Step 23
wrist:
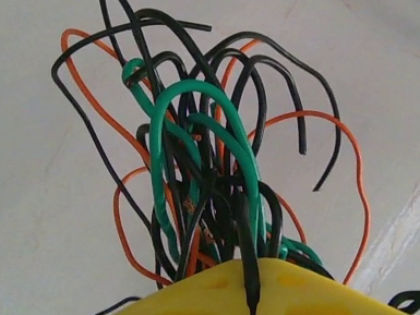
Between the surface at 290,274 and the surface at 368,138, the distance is 197 mm.
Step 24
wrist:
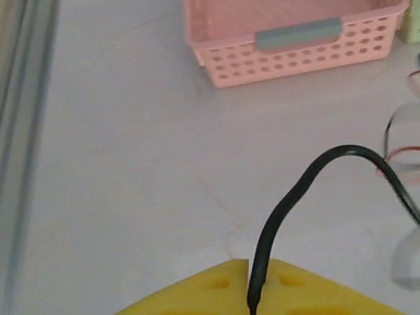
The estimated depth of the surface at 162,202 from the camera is 419 mm.
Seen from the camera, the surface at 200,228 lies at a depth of 399 mm.
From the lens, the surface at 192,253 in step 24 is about 390 mm away.
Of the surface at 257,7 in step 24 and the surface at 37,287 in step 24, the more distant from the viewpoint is the surface at 257,7 in step 24.
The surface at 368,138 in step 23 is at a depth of 259 mm.
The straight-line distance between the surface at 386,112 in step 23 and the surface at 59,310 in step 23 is 219 mm.
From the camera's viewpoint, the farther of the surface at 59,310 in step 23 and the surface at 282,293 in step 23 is the surface at 59,310 in step 23.
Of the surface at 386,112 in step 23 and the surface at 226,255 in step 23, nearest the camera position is the surface at 226,255 in step 23.
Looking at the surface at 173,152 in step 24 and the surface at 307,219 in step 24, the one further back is the surface at 173,152 in step 24.
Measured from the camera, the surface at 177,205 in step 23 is 122 mm away.
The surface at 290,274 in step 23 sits 84 mm from the camera.
